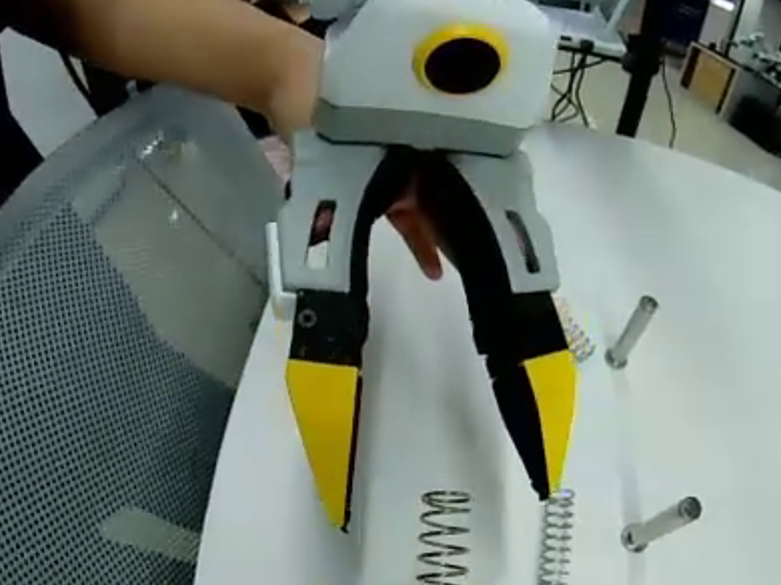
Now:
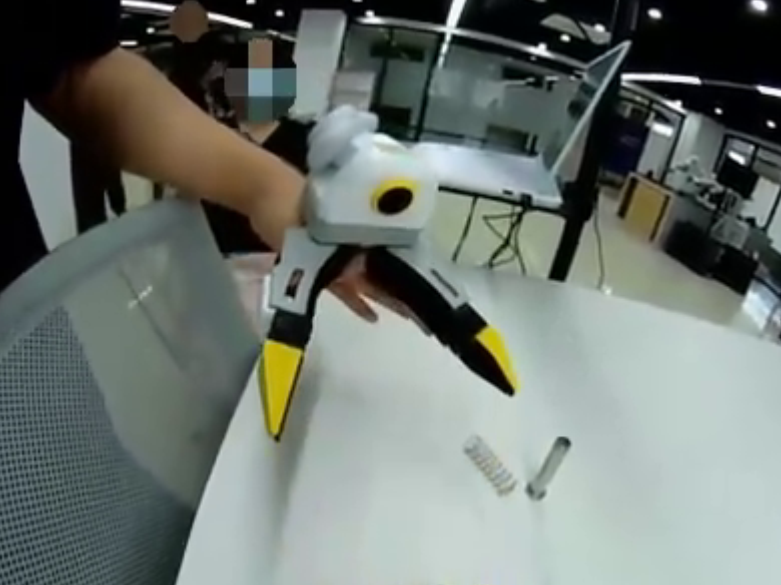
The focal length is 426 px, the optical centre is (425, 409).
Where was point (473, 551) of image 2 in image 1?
hidden
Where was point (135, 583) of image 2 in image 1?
[178, 484]
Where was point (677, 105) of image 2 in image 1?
out of view
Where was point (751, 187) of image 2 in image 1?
out of view
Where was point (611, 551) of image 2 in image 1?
[696, 433]
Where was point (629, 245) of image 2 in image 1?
[695, 114]
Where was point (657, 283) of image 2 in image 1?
[727, 154]
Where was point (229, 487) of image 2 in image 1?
[275, 365]
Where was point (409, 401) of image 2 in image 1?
hidden
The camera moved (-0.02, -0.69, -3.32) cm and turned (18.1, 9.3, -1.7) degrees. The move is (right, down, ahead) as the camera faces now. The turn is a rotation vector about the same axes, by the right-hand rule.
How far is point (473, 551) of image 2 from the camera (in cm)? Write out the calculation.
Match in image 1: hidden, so can't triangulate
Depth by eye ≈ 27.0 cm
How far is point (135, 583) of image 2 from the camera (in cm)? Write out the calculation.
Match in image 1: (178, 484)
Lens distortion: too large to triangulate
Depth by eye ≈ 20.1 cm
